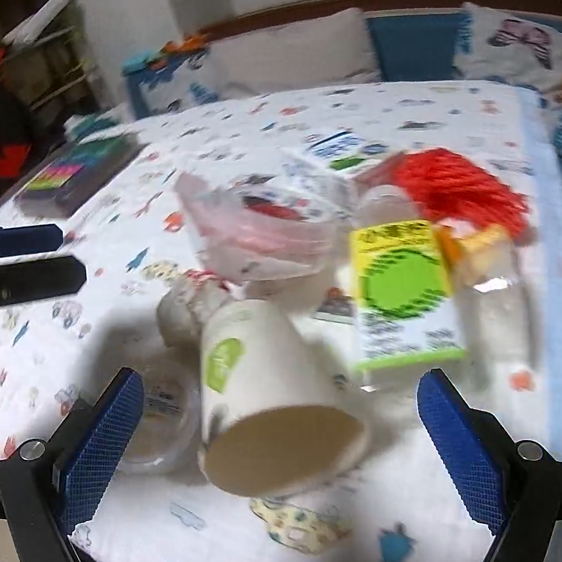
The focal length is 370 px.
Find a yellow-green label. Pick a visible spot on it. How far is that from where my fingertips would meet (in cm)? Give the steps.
Where the fingertips would meet: at (283, 374), depth: about 12.9 cm
Yellow-green label: at (228, 351), depth: about 15.7 cm
Ahead = object depth - fingertip depth = 15.7 - 12.9 = 2.8 cm
Right of the fingertips: about -2.3 cm
Down from the fingertips: about -0.2 cm
Distance = sqrt(ahead^2 + right^2 + down^2) = sqrt(2.8^2 + (-2.3)^2 + (-0.2)^2) = 3.6 cm
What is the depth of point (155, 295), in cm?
30.0
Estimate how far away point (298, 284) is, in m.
0.266
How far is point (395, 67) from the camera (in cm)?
111.2
